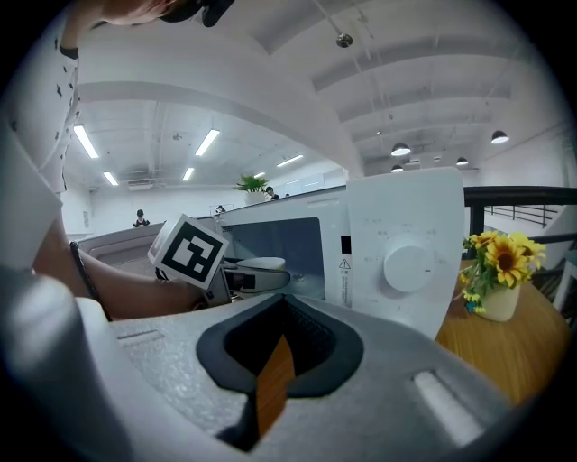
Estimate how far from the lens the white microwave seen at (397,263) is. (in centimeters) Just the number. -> 8.3
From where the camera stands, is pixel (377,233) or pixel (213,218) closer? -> pixel (377,233)
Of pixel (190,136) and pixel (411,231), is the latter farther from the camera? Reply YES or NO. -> NO
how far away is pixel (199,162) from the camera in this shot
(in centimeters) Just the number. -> 417.1
